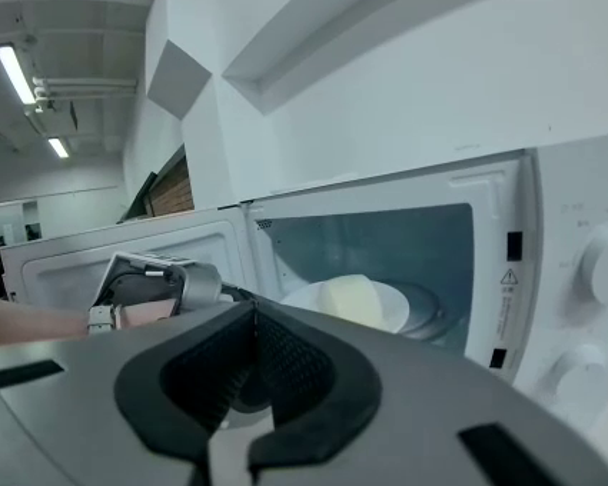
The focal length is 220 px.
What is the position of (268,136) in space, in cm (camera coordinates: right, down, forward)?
(-12.1, -38.2, 70.5)

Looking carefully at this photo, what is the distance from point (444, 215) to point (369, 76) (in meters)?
0.365

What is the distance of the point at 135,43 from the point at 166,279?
2988mm

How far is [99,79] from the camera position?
4.423 feet

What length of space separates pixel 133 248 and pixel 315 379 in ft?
0.850

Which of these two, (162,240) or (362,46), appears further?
(362,46)

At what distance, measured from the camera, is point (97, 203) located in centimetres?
329.3

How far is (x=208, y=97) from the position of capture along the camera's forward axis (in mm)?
600

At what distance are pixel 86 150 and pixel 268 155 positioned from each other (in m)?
5.162

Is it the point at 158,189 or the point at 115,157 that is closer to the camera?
the point at 158,189

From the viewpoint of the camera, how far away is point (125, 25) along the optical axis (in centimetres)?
97.3

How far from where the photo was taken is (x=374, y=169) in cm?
51.8

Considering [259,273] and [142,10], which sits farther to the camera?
[142,10]

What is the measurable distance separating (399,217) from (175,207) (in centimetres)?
193.7

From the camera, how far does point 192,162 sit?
81.2 centimetres

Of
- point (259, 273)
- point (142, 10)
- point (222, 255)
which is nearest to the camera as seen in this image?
point (222, 255)

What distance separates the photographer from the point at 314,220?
0.478m

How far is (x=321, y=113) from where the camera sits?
21.85 inches

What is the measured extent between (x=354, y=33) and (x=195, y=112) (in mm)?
655

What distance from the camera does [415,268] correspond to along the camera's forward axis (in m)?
0.436

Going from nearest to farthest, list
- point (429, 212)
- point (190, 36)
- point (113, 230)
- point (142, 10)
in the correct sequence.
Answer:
point (113, 230) → point (429, 212) → point (190, 36) → point (142, 10)

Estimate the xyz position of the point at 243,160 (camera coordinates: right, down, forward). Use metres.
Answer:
(-0.193, -0.268, 0.650)

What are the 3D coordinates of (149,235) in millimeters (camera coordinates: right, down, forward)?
(-193, -3, 231)
